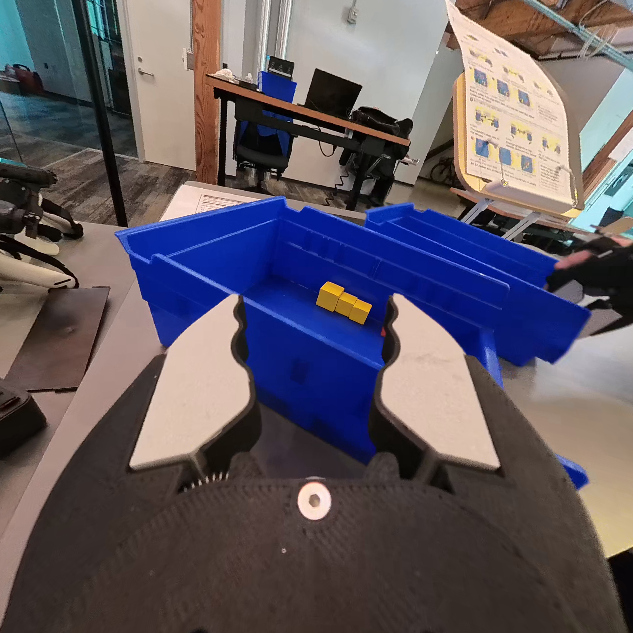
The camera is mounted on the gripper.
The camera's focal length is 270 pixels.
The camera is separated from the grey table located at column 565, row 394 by 0.32 m.
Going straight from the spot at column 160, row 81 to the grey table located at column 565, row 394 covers 4.34 m.
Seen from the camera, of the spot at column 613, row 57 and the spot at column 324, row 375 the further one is the spot at column 613, row 57.
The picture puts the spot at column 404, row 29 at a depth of 3.61 m.
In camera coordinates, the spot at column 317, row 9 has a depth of 3.30 m.
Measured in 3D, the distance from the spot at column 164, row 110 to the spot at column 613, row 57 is 6.81 m.
